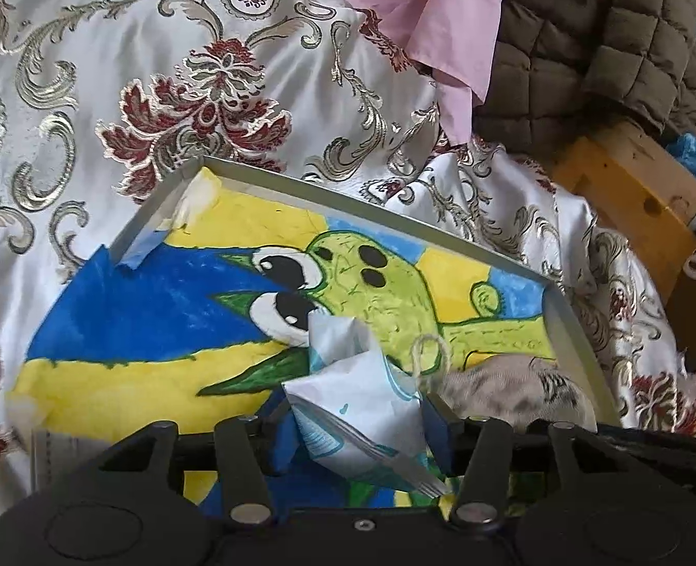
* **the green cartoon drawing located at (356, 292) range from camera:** 281 mm.
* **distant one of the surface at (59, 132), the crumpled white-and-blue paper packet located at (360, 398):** The surface at (59, 132).
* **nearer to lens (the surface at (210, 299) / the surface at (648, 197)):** The surface at (210, 299).
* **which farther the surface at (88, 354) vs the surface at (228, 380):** The surface at (228, 380).
